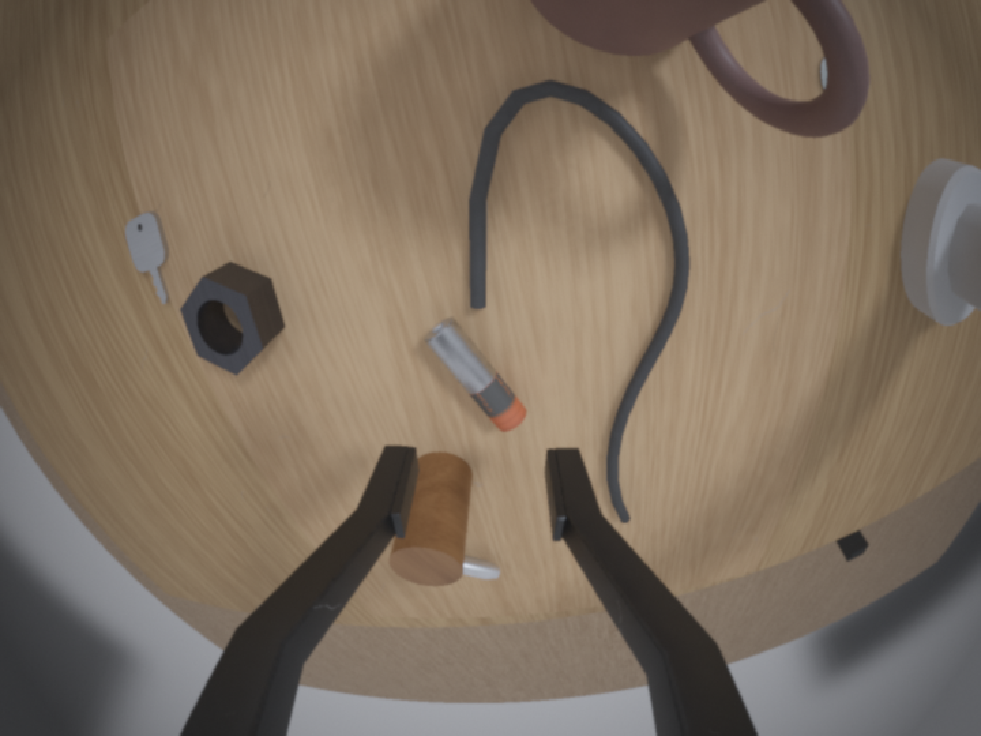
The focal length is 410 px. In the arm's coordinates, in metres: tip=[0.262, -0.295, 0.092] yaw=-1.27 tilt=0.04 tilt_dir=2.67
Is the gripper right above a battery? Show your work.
Battery: pixel (476, 374)
Where the gripper would land: (486, 396)
Offset right in the picture ≈ -0.005 m
Offset up in the picture ≈ 0.009 m
Picture right, in the arm's axes = (cos(yaw), sin(yaw)) = (cos(-1.27), sin(-1.27)) = (0.296, -0.955)
Picture up, in the arm's axes = (-sin(yaw), cos(yaw)) = (0.955, 0.296)
Move = offset right × picture right + offset up × picture up = -0.005 × (0.296, -0.955) + 0.009 × (0.955, 0.296) = (0.007, 0.007) m
Target = tip + move = (0.262, -0.295) + (0.007, 0.007) = (0.269, -0.288) m
Length of the move = √(0.007² + 0.007²) = 0.010 m
Lined up (within 0.02 m)? 0.010 < 0.02, so yes
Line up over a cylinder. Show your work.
Cylinder: pixel (436, 522)
Where the gripper would land: (486, 396)
Offset right in the picture ≈ -0.020 m
Offset up in the picture ≈ -0.043 m
Picture right, in the arm's axes = (cos(yaw), sin(yaw)) = (cos(-1.27), sin(-1.27)) = (0.296, -0.955)
Picture up, in the arm's axes = (-sin(yaw), cos(yaw)) = (0.955, 0.296)
Move = offset right × picture right + offset up × picture up = -0.020 × (0.296, -0.955) + (-0.043) × (0.955, 0.296) = (-0.047, 0.006) m
Target = tip + move = (0.262, -0.295) + (-0.047, 0.006) = (0.215, -0.289) m
Length of the move = √((-0.047)² + 0.006²) = 0.047 m
Lined up before moving (within 0.02 m)? 0.047 ≥ 0.02, so no
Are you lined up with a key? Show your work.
Key: pixel (149, 248)
Where the gripper would land: (486, 396)
Offset right in the picture ≈ -0.158 m
Offset up in the picture ≈ 0.065 m
Picture right, in the arm's axes = (cos(yaw), sin(yaw)) = (cos(-1.27), sin(-1.27)) = (0.296, -0.955)
Picture up, in the arm's axes = (-sin(yaw), cos(yaw)) = (0.955, 0.296)
Move = offset right × picture right + offset up × picture up = -0.158 × (0.296, -0.955) + 0.065 × (0.955, 0.296) = (0.015, 0.170) m
Target = tip + move = (0.262, -0.295) + (0.015, 0.170) = (0.277, -0.125) m
Length of the move = √(0.015² + 0.170²) = 0.171 m
Lined up (within 0.02 m)? 0.171 ≥ 0.02, so no
